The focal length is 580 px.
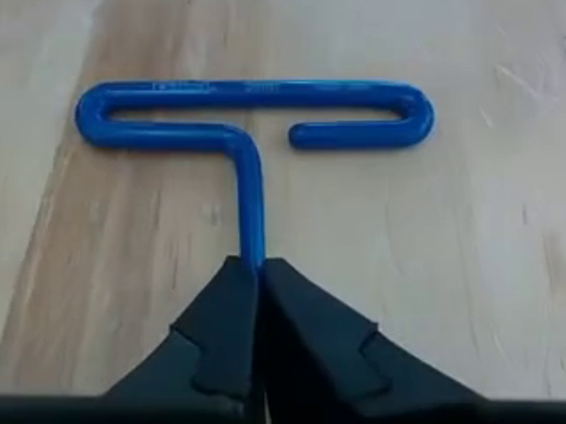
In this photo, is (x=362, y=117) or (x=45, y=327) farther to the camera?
(x=362, y=117)

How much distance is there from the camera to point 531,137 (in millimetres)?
120

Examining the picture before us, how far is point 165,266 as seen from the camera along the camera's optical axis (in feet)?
0.33

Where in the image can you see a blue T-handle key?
(249, 192)

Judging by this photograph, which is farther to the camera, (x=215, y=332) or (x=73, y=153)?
(x=73, y=153)

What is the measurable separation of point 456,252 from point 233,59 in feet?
0.19

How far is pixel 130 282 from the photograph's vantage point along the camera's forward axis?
9.9 centimetres

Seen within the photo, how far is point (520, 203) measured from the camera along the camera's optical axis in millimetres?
114

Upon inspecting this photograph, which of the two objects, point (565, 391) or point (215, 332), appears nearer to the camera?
point (215, 332)

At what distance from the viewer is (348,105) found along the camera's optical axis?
0.388 feet

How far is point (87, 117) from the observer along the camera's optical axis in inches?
4.25

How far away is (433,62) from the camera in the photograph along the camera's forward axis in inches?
4.94

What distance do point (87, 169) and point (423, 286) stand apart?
65mm

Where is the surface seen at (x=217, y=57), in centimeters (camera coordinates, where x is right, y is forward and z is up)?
(-1.4, 12.0, 3.3)

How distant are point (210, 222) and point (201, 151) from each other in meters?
0.01

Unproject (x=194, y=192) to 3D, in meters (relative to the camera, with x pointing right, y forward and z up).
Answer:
(-0.017, 0.107, 0.004)

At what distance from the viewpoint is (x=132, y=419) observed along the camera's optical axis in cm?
3.4
